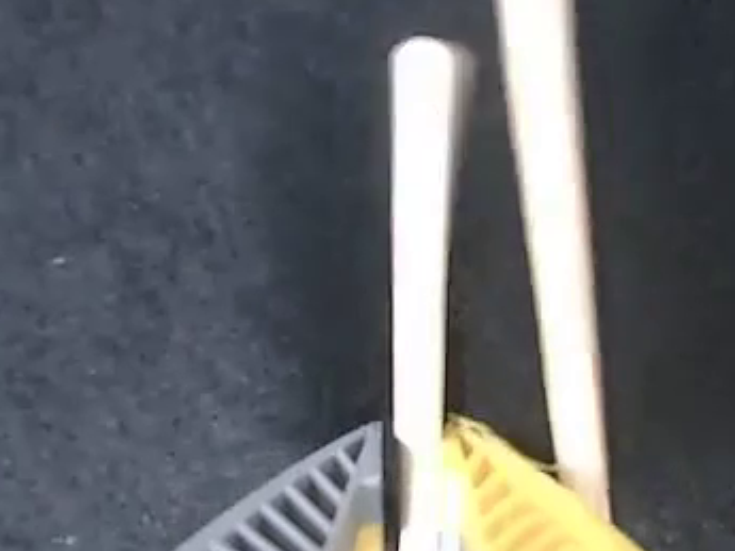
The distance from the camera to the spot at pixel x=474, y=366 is 4 inches.
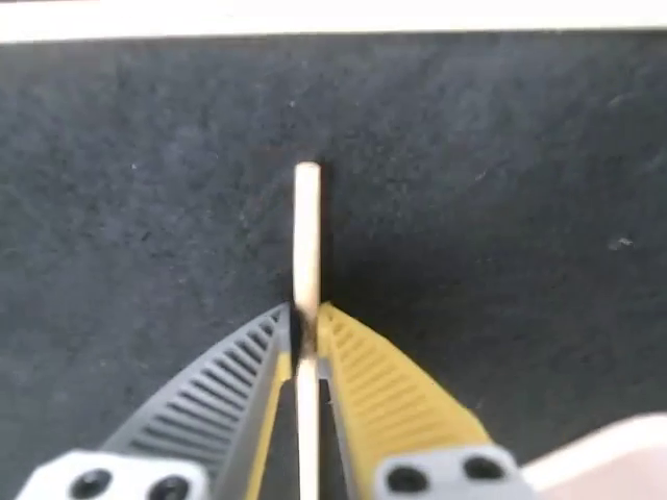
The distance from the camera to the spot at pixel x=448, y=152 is 4 inches.
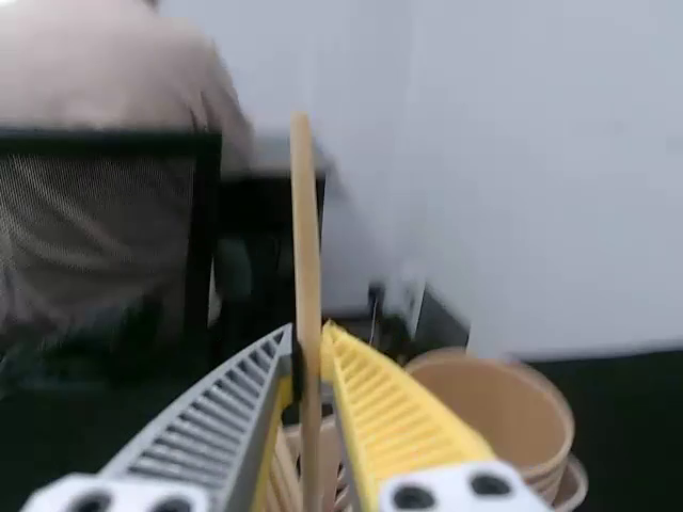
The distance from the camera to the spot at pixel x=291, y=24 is 53 inches.
